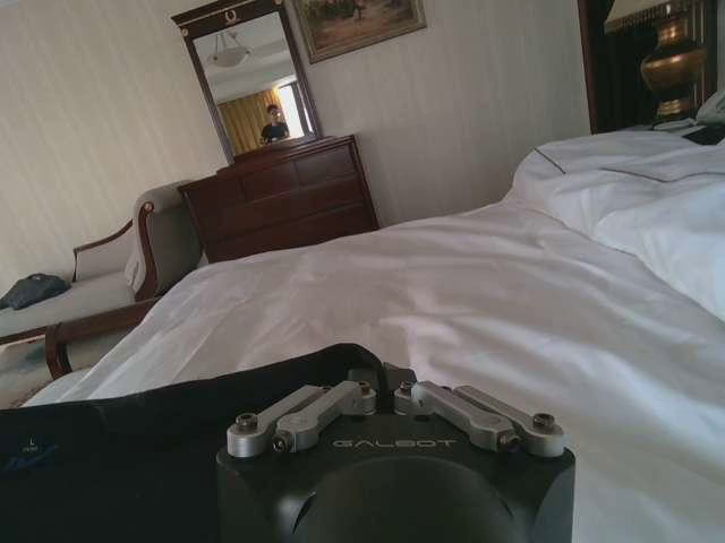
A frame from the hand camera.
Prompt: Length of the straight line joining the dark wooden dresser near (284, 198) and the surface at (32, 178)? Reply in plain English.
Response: My estimate is 2.04 m.

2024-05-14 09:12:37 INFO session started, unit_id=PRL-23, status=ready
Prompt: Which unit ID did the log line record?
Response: PRL-23

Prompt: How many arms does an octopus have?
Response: An octopus has eight arms.

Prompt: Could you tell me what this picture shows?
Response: It shows a tilted view of a bedroom with a white-covered bed, a wooden dresser with a mirror, a cushioned seat, a brass-colored lamp, and a black gripper with dark fabric in the foreground.

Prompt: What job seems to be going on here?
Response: It looks like a gripper is being used to handle dark fabric on a bed.

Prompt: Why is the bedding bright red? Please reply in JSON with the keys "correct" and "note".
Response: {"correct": false, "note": "The bedding is white, not bright red."}

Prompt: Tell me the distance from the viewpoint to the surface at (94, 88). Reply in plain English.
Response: 3.05 m from the camera.

